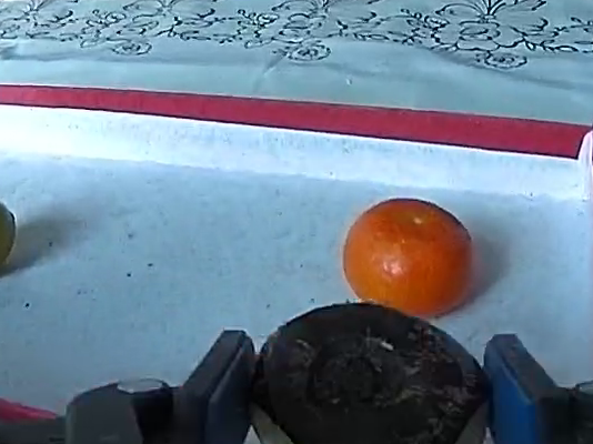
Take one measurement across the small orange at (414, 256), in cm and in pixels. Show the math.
Actual span ~ 4.4 cm
Opposite edges: (346, 235), (471, 274)
Apparent span = sqrt((471 - 346)**2 + (274 - 235)**2) = 131 px
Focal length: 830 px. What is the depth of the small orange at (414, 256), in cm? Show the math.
Depth = focal length * actual span / apparent span = 830 * 4.4 / 131 = 27.9 cm
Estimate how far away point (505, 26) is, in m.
0.562
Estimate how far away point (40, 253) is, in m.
0.318
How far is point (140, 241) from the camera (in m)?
0.324
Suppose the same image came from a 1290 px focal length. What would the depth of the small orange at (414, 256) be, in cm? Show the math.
Depth = focal length * actual span / apparent span = 1290 * 4.4 / 131 = 43.3 cm
